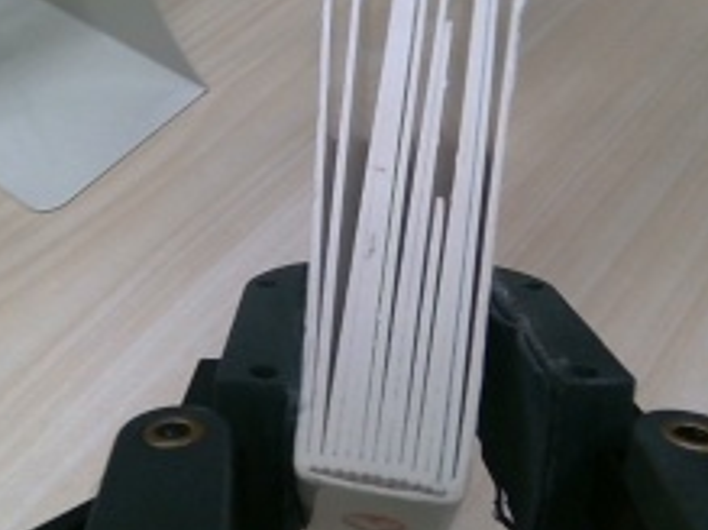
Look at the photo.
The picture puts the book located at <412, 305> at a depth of 0.079 m.
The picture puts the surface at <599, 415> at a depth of 0.075 m.
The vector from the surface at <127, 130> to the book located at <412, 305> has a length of 0.221 m.
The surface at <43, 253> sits 0.237 m from the camera.
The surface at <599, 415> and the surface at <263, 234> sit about 0.181 m from each other.
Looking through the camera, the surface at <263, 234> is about 0.245 m away.
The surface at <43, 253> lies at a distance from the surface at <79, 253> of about 0.012 m.
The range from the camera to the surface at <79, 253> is 0.237 m.
